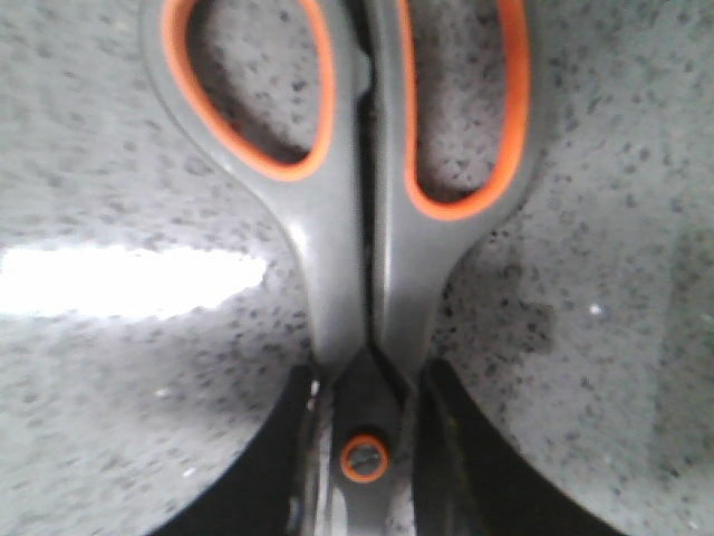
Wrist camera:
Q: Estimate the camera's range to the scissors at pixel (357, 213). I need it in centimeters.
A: 10.8 centimeters
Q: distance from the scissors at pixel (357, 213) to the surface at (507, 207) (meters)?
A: 0.033 meters
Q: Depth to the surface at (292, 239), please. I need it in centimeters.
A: 10.9 centimeters
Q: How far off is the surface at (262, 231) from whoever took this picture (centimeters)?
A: 12.8 centimeters
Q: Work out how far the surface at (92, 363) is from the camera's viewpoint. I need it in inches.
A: 5.1 inches
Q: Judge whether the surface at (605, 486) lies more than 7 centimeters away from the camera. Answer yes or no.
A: yes
